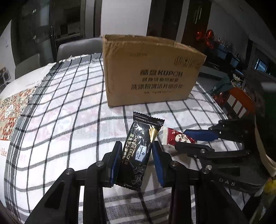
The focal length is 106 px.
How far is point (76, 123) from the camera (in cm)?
20.9
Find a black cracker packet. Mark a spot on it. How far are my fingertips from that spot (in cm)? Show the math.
Where the fingertips would meet: pixel (136, 144), depth ≈ 13.1 cm
Black cracker packet: pixel (138, 152), depth ≈ 11.4 cm
Forward = object depth − fingertip depth = 11.4 − 13.1 = -1.7 cm
Right of the fingertips ≈ 0.2 cm
Down from the fingertips ≈ 0.4 cm
Straight-line distance = √(forward² + right² + down²) = √((-1.7)² + 0.2² + 0.4²) = 1.8 cm
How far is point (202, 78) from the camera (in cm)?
226.9
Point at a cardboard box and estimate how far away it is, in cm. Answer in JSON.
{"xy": [152, 72], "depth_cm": 19.8}
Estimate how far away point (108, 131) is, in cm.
20.5
